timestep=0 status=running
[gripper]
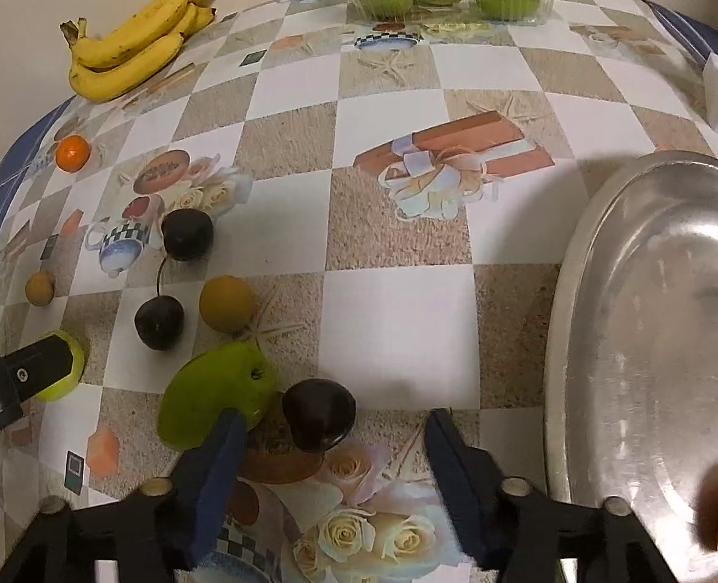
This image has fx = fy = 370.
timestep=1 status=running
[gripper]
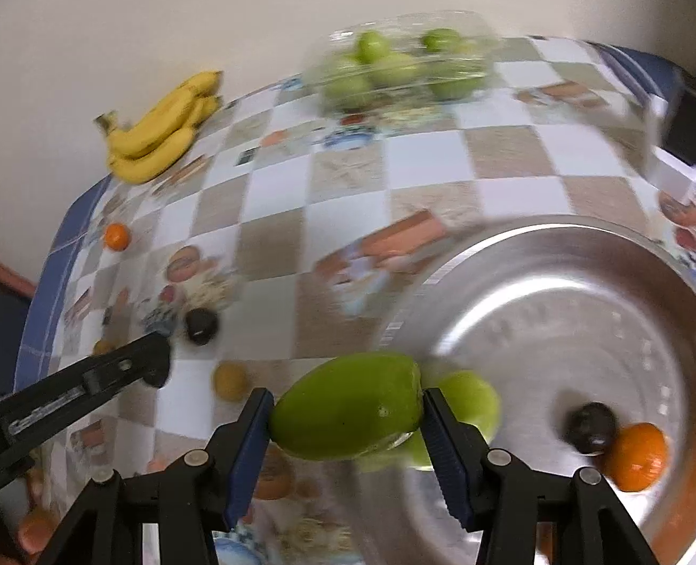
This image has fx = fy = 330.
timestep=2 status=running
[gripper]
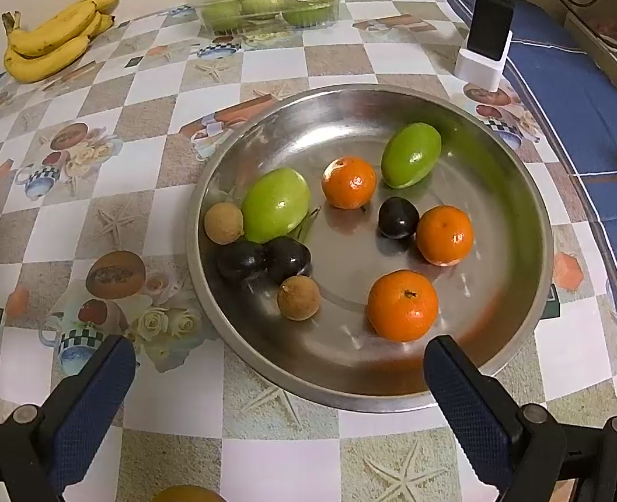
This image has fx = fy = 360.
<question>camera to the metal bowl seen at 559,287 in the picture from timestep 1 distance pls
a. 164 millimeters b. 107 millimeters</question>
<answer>a</answer>
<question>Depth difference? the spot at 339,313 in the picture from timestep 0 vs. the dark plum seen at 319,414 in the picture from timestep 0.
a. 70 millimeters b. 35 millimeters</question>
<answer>b</answer>
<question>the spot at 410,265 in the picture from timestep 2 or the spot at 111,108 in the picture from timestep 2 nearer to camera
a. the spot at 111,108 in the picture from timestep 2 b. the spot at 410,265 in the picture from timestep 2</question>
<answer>b</answer>
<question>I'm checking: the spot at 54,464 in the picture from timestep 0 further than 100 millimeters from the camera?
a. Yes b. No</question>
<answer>a</answer>
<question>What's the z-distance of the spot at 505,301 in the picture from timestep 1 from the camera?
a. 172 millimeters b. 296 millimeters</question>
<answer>a</answer>
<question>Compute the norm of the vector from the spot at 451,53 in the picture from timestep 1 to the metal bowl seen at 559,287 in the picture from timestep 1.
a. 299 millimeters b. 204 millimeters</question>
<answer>b</answer>
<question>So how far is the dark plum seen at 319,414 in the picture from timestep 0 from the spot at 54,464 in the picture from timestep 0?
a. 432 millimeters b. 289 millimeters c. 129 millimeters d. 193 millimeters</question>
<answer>d</answer>
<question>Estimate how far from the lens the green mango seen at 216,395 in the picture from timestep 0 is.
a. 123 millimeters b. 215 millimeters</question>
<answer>a</answer>
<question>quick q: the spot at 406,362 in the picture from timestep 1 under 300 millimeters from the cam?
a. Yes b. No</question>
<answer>a</answer>
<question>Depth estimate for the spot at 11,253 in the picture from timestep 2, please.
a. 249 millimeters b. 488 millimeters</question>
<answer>a</answer>
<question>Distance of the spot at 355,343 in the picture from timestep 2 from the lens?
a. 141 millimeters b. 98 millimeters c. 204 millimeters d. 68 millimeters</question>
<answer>c</answer>
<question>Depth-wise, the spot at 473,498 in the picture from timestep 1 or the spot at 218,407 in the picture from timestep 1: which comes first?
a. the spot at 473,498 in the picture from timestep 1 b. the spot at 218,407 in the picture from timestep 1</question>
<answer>a</answer>
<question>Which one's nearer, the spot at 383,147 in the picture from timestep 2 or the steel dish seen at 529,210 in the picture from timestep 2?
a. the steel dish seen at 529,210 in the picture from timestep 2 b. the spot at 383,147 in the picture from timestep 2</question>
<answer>a</answer>
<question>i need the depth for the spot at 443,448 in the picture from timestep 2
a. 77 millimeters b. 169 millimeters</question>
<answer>b</answer>
